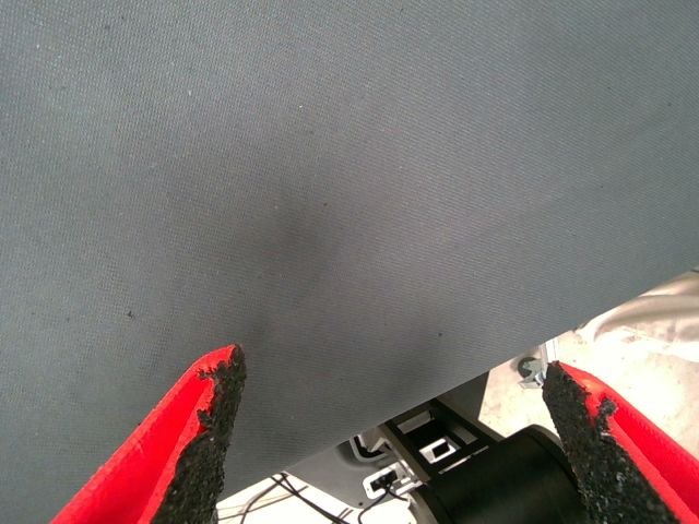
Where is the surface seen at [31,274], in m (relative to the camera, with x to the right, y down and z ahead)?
(-0.095, 0.002, 0.123)

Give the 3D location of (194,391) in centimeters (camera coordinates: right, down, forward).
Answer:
(-3.0, 2.3, 7.9)

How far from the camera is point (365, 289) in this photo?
0.16 meters

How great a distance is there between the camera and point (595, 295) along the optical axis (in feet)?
0.64

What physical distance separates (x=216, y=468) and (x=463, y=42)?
0.15 m

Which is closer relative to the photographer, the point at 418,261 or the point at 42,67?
the point at 42,67

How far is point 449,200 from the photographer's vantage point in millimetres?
159

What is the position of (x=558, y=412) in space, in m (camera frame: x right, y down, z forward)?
(0.044, 0.032, 0.092)

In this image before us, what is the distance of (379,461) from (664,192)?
30.91 inches

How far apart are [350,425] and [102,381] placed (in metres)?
0.09

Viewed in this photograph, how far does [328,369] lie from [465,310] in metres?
0.06

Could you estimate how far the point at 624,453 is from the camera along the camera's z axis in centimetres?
6.9

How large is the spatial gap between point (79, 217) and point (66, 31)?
50mm

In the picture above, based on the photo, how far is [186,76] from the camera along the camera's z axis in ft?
0.40

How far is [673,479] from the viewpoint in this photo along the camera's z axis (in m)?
0.06

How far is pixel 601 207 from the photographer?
183mm

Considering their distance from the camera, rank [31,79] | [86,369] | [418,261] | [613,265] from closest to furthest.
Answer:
[31,79] → [86,369] → [418,261] → [613,265]

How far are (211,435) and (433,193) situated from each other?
0.11 meters

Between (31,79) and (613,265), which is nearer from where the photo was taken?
(31,79)

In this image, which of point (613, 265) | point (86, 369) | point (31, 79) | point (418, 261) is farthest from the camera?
point (613, 265)

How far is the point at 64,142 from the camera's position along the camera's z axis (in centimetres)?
11.8

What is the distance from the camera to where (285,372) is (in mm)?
155
